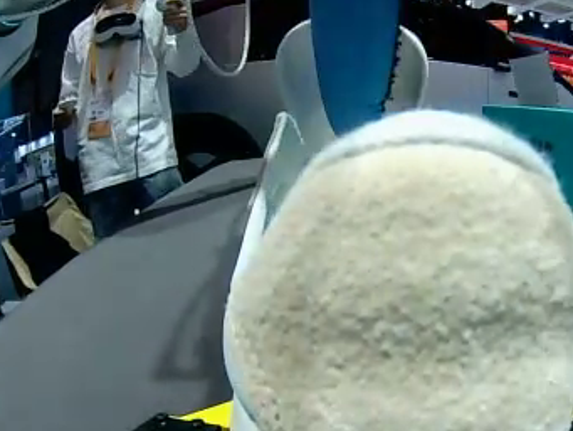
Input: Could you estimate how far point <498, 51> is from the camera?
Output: 86.8 in.
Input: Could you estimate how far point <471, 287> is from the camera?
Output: 1.7 in.
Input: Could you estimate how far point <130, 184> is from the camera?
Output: 48.2 in.
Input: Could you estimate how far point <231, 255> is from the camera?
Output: 13.3 in.
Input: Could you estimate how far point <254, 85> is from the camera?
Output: 98.6 in.
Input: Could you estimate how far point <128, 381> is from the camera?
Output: 6.9 in.
